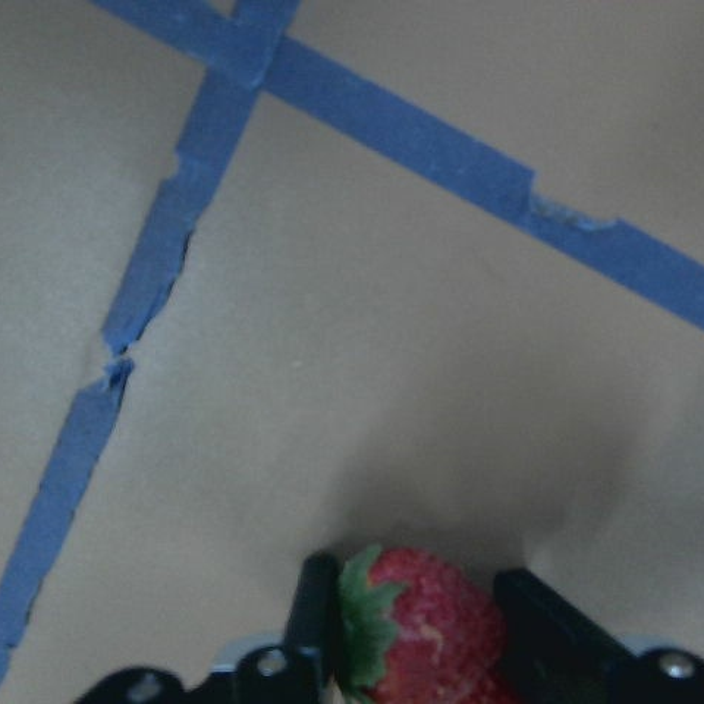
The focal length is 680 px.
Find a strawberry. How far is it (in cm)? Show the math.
Pixel: (423, 631)
Endpoints: (343, 624), (503, 624)
Span in pixels = 503 - 343 = 160 px
Actual span ≈ 3.2 cm
Depth = focal length * actual span / span in pixels = 680 * 3.2 / 160 = 13.6 cm
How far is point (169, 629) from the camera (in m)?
0.16
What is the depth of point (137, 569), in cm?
15.5
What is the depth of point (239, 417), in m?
0.14
